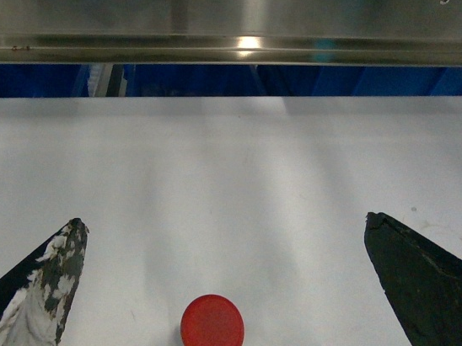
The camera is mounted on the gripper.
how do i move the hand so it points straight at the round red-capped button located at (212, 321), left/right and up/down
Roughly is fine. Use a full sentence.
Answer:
To point right at the round red-capped button located at (212, 321), I need to shift 0 cm left and 12 cm down.
